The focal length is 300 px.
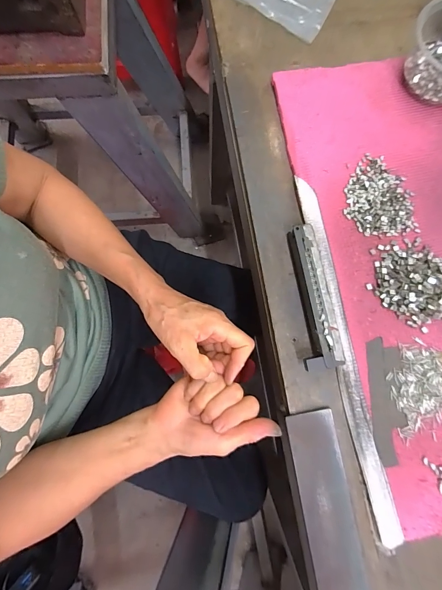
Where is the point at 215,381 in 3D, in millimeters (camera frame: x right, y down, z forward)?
(-5, 85, 317)

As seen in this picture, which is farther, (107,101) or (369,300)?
(107,101)

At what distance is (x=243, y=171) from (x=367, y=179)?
0.482 feet

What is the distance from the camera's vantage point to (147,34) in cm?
61.0

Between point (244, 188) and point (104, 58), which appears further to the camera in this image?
point (104, 58)

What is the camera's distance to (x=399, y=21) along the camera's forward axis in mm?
370

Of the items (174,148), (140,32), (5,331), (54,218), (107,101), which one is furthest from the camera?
(174,148)

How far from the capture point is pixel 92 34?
391 millimetres

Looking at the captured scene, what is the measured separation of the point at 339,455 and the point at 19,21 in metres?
0.67

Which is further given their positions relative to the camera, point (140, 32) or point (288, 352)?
point (140, 32)

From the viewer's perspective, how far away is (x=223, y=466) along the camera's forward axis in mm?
519

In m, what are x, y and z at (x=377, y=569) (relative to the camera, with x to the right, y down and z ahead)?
(0.152, 0.263, 0.326)

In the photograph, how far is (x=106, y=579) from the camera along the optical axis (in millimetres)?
960

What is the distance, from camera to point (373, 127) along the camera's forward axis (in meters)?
0.35

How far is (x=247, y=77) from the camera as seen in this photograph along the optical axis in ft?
1.18

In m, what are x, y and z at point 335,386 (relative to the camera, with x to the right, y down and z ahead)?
(0.124, 0.095, 0.339)

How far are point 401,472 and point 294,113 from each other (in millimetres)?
408

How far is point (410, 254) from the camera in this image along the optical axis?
0.33 metres

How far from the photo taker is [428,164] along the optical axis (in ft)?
1.14

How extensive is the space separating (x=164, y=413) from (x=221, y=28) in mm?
484

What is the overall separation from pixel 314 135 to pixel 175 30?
3.877 feet

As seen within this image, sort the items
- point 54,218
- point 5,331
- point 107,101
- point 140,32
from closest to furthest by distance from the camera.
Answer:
point 5,331, point 54,218, point 107,101, point 140,32
